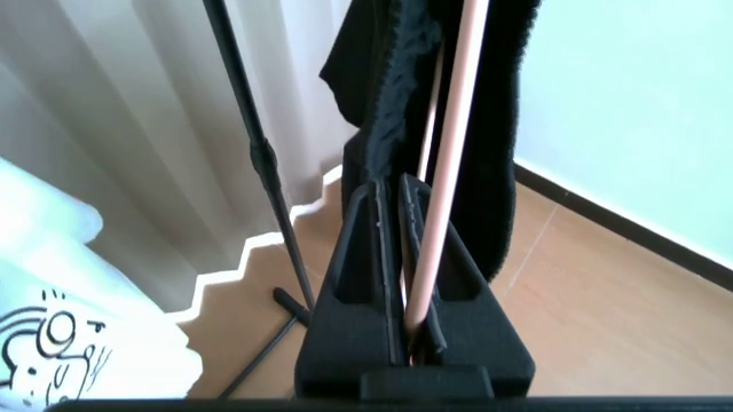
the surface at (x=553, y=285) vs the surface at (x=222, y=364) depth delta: 0.24 meters
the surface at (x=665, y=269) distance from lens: 1.45 meters
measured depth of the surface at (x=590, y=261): 1.49 meters
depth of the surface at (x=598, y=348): 1.27 meters
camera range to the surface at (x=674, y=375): 1.20 meters
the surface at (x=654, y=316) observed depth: 1.33 meters
